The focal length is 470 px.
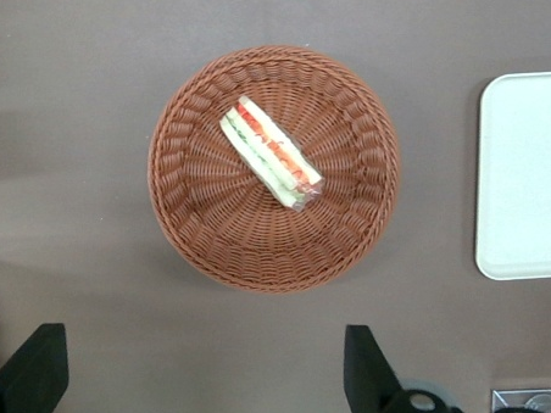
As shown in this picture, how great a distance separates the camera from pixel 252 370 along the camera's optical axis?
0.671 meters

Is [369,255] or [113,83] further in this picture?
[369,255]

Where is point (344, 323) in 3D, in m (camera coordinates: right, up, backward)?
(0.093, -0.159, -0.661)

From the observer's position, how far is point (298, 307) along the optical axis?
0.652 meters

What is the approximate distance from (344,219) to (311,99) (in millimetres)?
157

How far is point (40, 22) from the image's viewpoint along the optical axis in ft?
1.801

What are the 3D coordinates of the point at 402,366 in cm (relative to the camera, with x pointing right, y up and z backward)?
(17.6, -22.1, -68.0)

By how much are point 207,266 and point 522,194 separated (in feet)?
1.356

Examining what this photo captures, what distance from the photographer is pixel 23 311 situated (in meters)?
0.635

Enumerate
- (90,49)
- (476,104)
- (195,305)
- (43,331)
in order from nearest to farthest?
(43,331), (90,49), (476,104), (195,305)

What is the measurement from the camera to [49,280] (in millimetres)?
627

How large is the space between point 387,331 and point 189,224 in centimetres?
30.8

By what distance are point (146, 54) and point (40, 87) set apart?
0.463 ft

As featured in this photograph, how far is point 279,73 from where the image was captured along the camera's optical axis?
554mm

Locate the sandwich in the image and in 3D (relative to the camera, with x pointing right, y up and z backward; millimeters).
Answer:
(272, 151), at (-4, 59, -504)

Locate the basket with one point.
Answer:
(187, 211)

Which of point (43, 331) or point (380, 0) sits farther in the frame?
point (380, 0)

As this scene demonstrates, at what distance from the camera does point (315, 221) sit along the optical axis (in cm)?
61.5

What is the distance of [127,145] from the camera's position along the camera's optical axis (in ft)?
1.933
